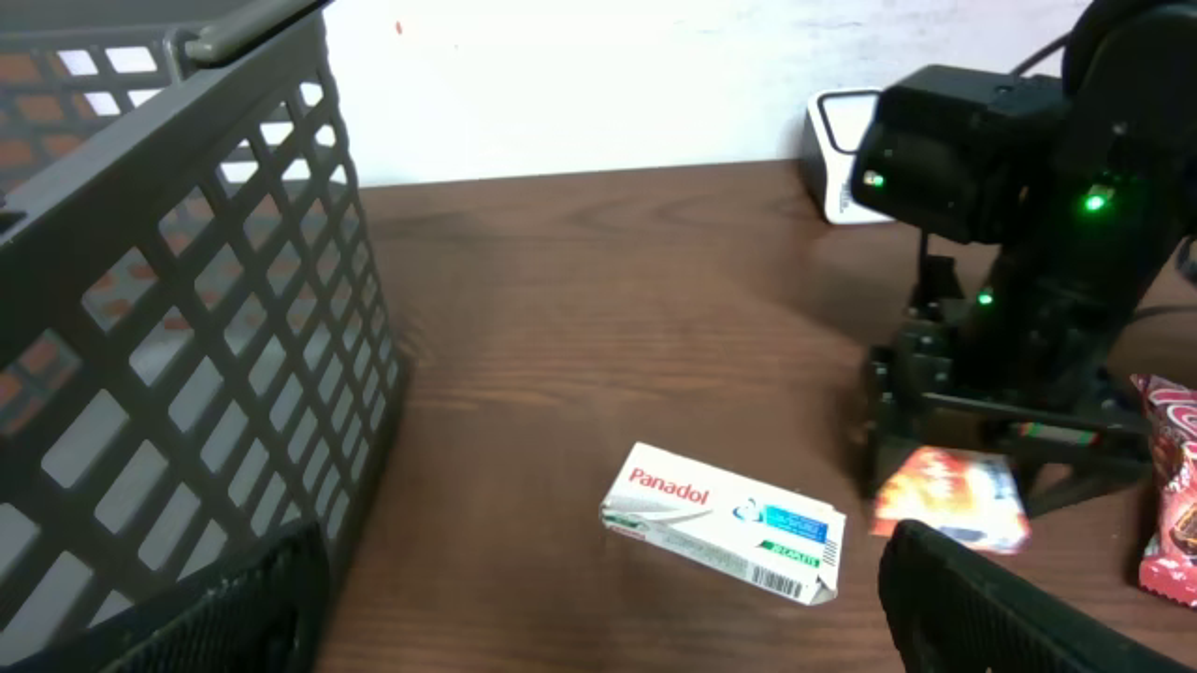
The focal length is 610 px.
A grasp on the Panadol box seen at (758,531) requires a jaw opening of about 5 cm.
